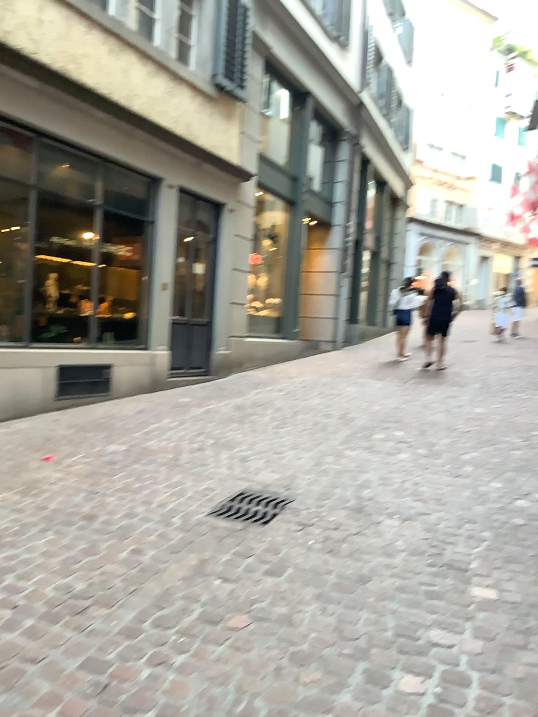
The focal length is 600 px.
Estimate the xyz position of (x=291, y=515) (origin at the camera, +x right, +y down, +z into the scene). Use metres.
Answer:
(0.13, 0.92, 3.35)

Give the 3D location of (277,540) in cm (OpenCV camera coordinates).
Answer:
(5, 96, 301)

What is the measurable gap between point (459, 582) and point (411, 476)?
4.86 feet

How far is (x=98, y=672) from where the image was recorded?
1.98m

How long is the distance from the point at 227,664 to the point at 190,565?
0.73 m

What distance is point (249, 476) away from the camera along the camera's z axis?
13.2 feet

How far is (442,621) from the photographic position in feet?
7.59

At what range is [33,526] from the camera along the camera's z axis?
3057 mm

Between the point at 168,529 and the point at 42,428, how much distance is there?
2.26 metres

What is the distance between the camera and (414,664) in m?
2.05

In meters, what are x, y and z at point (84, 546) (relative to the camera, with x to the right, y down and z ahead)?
(-0.89, 0.94, 2.88)

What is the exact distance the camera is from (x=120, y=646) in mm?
2115

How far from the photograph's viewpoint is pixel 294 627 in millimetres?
2250

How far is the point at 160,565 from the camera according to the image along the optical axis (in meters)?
2.72

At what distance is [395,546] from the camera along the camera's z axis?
298 centimetres
